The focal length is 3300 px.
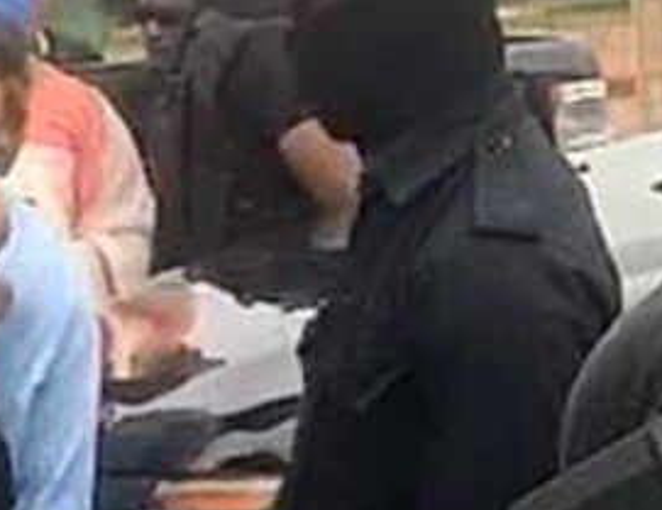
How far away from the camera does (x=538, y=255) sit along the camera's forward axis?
3244mm

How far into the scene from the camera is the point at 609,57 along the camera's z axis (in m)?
15.3

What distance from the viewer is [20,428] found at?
3.83 m

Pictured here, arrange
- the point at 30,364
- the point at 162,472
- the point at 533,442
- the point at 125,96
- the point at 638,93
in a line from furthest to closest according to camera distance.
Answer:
1. the point at 638,93
2. the point at 125,96
3. the point at 162,472
4. the point at 30,364
5. the point at 533,442

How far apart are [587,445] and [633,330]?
0.10m

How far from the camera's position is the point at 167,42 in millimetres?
7485

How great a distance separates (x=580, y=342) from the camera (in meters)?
3.21

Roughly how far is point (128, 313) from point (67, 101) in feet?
2.91

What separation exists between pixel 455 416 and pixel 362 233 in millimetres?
293

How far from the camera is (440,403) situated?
3.18 meters

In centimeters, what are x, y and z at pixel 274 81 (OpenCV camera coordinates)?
(-10, -30, 571)

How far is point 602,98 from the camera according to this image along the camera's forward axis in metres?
8.91

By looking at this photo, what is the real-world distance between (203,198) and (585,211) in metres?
2.65

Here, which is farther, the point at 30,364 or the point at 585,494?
the point at 30,364

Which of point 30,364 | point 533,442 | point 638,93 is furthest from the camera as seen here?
point 638,93

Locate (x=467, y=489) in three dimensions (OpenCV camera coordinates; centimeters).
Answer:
(13, 22, 313)

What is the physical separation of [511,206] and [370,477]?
0.99ft

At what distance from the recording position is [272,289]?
5.08 metres

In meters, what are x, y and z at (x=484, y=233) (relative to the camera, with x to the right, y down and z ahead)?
(0.15, -0.02, 3.24)

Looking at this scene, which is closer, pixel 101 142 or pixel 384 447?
pixel 384 447

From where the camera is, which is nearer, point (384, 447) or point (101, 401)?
point (384, 447)

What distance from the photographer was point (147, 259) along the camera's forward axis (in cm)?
573

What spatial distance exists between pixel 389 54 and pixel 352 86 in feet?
0.19
